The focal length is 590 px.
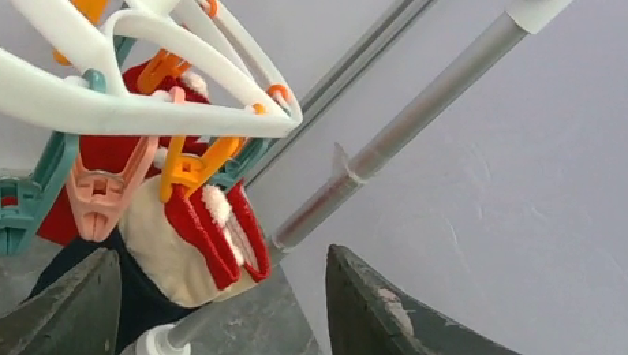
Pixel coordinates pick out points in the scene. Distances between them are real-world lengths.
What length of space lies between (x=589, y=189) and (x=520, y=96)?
0.128 meters

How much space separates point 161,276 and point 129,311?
45mm

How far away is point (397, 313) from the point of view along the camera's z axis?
101 mm

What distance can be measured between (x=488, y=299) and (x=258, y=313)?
293mm

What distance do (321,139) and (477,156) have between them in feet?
0.788

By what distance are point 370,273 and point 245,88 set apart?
15.5 cm

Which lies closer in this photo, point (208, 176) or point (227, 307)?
point (208, 176)

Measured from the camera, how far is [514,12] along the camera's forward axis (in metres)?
0.372

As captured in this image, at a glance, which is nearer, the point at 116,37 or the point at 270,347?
the point at 116,37

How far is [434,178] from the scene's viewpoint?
787 mm

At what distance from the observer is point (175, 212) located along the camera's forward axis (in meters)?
0.296

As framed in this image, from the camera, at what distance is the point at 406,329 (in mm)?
94

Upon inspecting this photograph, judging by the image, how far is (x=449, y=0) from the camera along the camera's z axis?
777 mm

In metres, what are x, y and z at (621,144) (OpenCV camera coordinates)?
(0.314, -0.034, 0.660)

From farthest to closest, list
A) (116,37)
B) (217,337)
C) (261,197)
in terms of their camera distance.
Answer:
(261,197) → (217,337) → (116,37)

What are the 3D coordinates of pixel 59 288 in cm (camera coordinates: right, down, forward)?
(-4.9, 2.2, 10.8)

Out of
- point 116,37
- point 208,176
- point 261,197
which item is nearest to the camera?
point 116,37

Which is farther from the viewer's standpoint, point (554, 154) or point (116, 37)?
point (554, 154)

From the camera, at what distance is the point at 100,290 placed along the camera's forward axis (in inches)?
4.56

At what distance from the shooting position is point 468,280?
0.758 meters

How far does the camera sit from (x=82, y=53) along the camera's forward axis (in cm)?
15.3

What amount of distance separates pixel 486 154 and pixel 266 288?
347 millimetres

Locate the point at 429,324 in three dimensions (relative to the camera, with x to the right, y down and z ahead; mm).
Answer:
(18, 24, 98)
